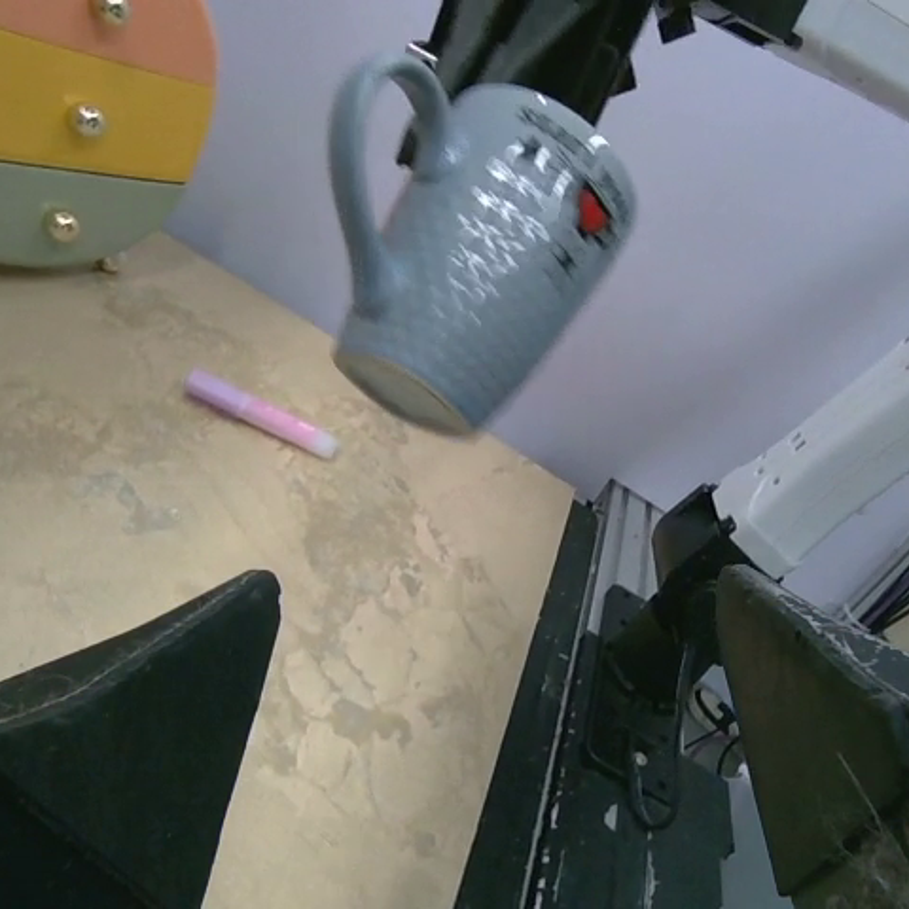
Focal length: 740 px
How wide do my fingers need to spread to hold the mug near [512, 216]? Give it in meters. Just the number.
0.076
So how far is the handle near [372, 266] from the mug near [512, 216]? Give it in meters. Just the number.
0.040
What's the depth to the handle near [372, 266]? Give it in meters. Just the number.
0.194
